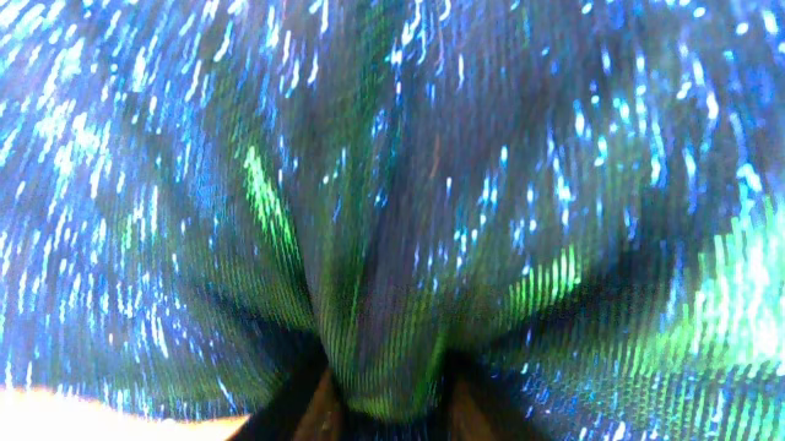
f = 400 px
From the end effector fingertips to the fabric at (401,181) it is 4 cm.
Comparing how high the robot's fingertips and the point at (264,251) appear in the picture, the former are lower.
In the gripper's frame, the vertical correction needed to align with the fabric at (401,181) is 4 cm up.
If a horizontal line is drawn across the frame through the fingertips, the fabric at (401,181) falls above it.
